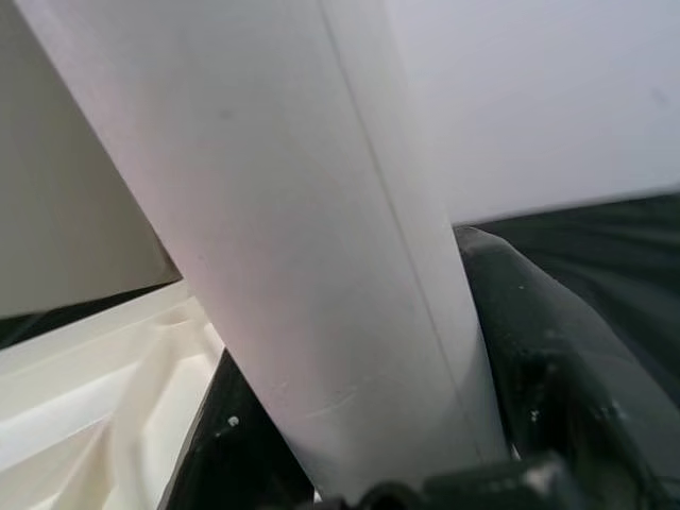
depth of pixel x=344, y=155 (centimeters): 6.4
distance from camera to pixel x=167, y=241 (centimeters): 6.6
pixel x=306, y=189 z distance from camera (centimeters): 6.3
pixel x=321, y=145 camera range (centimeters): 6.3
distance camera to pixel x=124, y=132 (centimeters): 6.2
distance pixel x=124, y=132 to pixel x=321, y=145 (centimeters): 2.9
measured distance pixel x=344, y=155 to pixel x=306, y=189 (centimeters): 0.8
